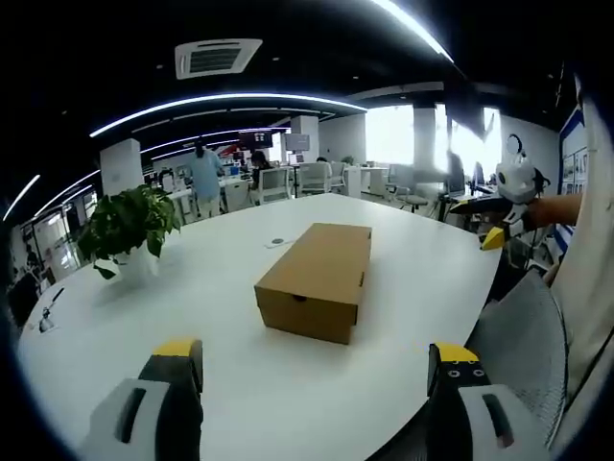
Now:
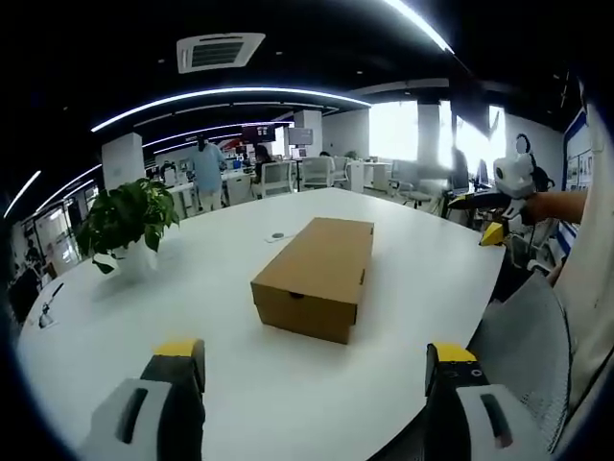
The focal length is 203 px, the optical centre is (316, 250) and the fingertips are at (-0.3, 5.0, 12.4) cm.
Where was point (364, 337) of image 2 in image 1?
[364, 338]
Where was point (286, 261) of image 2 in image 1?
[287, 266]
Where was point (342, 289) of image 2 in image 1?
[342, 291]
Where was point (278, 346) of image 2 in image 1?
[280, 348]
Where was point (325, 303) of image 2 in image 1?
[327, 304]
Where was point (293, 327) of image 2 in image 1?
[295, 330]
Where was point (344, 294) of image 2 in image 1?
[345, 296]
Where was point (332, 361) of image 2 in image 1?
[333, 362]
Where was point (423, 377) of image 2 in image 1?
[425, 377]
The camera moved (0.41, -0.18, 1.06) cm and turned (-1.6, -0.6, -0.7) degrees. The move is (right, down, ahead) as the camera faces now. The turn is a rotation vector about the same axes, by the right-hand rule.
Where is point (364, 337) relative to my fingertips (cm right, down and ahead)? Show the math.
Match in image 1: (364, 338)
Lens distortion: small
With the camera's turn undone = (364, 338) rotated by (1.6, 0.6, 0.7) degrees = (365, 332)
Disparity in y = 332 − 337 = -5 px, too small to triangulate
Estimated depth ≈ 29.5 cm
Right of the camera ≈ 7.6 cm
Down from the camera ≈ 13.8 cm
From the fingertips = (right, down, depth) − fingertips = (7.6, 13.8, 29.5) − (-0.3, 5.0, 12.4) = (7.9, 8.8, 17.1) cm
Between the fingers? no
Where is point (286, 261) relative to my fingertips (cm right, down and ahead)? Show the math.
Match in image 1: (287, 266)
Lens distortion: small
With the camera's turn undone = (287, 266) rotated by (1.6, 0.6, 0.7) degrees = (289, 260)
Disparity in x = 289 − 286 = 3 px, too small to triangulate
Estimated depth ≈ 33.4 cm
Right of the camera = (x − centre x) × depth ÷ focal length = (286 − 316) × 33.4 ÷ 203 = -4.9 cm
Down from the camera = (y − centre y) × depth ÷ focal length = (261 − 250) × 33.4 ÷ 203 = 1.8 cm
From the fingertips = (right, down, depth) − fingertips = (-4.9, 1.8, 33.4) − (-0.3, 5.0, 12.4) = (-4.6, -3.2, 21.0) cm
Between the fingers? no
